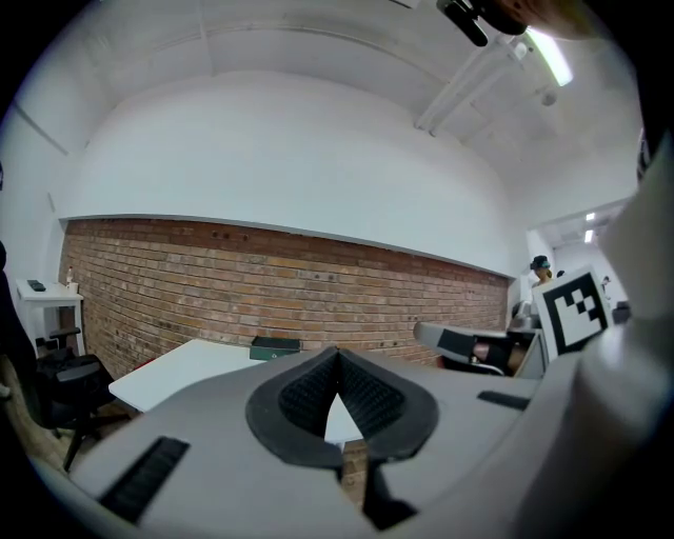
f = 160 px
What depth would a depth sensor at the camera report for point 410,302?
110 cm

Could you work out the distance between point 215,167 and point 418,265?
153 cm

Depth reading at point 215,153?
70 cm

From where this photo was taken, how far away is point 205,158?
68 cm

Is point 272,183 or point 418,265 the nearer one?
point 272,183

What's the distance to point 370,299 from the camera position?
101 cm

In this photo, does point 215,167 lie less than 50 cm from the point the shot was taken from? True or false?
false

